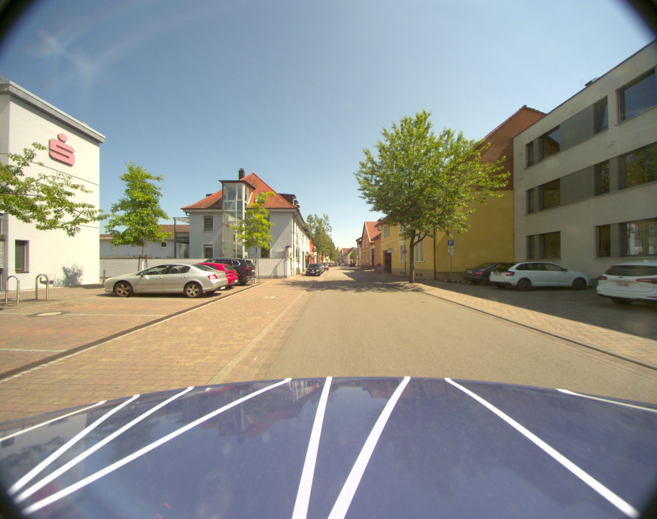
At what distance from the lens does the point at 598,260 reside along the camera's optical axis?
39.6ft

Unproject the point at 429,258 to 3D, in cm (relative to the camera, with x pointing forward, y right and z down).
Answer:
(1907, 826, -29)

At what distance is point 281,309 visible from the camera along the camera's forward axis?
811cm

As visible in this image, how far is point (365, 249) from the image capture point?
49.5 m

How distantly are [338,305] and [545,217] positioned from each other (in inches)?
624

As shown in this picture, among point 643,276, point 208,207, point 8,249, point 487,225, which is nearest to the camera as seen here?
point 643,276

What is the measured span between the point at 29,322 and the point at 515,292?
18153 millimetres

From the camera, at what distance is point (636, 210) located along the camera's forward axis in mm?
10575

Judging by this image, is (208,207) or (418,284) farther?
(208,207)

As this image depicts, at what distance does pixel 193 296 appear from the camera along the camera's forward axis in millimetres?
9438

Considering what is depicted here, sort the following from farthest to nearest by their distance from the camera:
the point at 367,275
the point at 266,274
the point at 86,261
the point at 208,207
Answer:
the point at 367,275
the point at 208,207
the point at 266,274
the point at 86,261

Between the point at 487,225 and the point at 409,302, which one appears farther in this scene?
the point at 487,225

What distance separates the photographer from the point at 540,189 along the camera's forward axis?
1553cm

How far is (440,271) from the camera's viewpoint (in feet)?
58.3

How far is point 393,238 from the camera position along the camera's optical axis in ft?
95.9

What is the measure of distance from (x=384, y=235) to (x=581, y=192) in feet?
70.5

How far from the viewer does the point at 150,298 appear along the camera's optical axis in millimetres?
9881

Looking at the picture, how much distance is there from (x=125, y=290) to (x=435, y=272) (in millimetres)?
18541

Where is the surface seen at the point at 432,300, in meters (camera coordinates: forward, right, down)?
(10.14, 4.53, 1.67)

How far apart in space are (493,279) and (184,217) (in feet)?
93.1

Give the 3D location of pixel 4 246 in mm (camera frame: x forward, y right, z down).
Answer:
(10401, -14675, -688)

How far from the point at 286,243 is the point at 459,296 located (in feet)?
59.4

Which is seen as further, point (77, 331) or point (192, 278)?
point (192, 278)
